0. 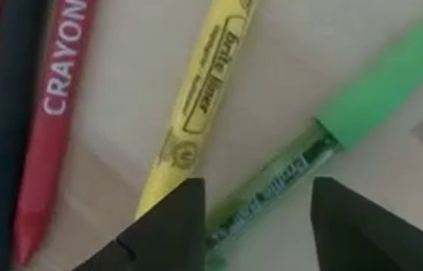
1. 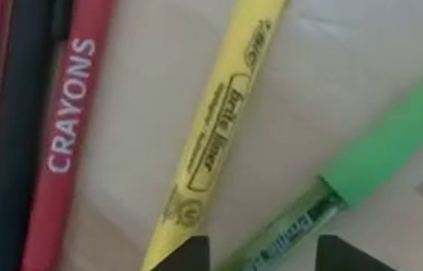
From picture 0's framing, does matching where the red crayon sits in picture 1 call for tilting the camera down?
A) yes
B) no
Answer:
B
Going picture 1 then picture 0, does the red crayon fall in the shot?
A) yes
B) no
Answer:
B
